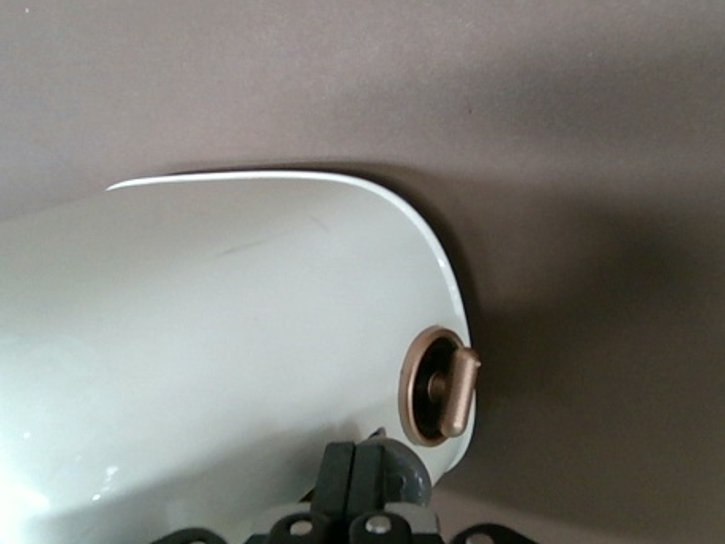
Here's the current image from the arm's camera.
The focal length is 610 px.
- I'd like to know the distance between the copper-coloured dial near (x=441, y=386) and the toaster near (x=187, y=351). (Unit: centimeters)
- about 8.8 cm
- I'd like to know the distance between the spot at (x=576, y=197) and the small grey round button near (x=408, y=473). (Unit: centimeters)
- about 10.3 cm
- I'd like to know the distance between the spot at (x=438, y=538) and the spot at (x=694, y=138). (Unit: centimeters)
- about 13.1 cm
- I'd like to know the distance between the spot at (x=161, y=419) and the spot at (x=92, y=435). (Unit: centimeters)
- about 1.4 cm
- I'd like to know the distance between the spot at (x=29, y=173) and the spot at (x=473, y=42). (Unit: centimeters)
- about 32.3 cm
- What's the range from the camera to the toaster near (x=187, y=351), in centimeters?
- about 14.5 cm
